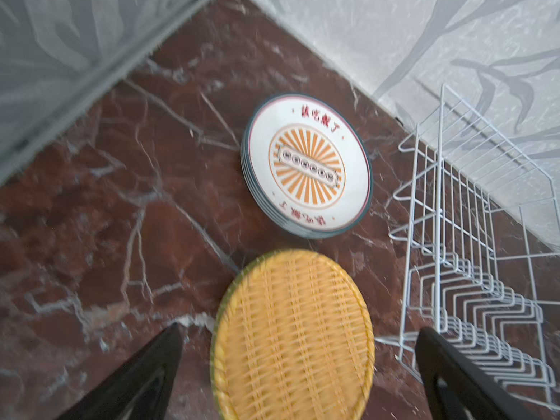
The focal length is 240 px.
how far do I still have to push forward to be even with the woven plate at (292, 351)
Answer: 10.2 centimeters along the approach axis.
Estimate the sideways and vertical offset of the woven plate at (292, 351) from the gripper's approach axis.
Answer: Move 0.5 centimeters left and 16.1 centimeters down.
